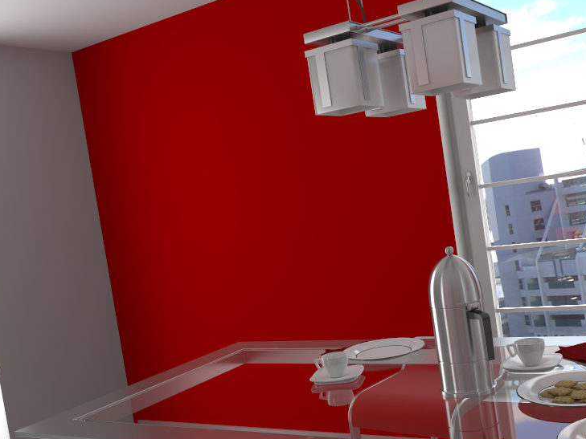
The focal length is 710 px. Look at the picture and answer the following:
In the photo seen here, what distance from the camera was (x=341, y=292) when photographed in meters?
3.83

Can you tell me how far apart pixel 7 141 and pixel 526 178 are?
118 inches

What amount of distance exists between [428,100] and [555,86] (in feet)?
1.90

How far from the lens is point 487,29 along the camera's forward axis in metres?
1.36

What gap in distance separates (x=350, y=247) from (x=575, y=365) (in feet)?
7.74

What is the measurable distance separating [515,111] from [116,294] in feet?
9.47

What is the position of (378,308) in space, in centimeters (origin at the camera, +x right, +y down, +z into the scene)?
(45, 47, 371)

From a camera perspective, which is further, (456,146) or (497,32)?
(456,146)

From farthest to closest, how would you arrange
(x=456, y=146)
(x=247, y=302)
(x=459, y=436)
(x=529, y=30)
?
(x=247, y=302)
(x=456, y=146)
(x=529, y=30)
(x=459, y=436)

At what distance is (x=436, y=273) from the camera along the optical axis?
4.46ft

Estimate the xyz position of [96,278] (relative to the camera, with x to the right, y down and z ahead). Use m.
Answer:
(-1.30, 0.39, 4.78)

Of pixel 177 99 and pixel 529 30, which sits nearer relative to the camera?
pixel 529 30

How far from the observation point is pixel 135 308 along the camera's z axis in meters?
4.75

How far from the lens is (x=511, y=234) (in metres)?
3.39

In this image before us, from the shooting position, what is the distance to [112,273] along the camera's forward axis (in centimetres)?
484

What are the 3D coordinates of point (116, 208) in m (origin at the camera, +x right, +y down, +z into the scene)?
(-1.16, -0.07, 4.75)

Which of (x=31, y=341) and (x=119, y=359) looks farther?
(x=119, y=359)

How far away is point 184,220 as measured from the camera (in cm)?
442

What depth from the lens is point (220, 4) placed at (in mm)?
4077

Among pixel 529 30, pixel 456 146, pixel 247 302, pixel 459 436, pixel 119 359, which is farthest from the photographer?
pixel 119 359

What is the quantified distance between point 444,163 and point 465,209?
0.90ft

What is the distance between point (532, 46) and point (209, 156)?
1.93 m

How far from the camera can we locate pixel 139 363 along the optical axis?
479cm
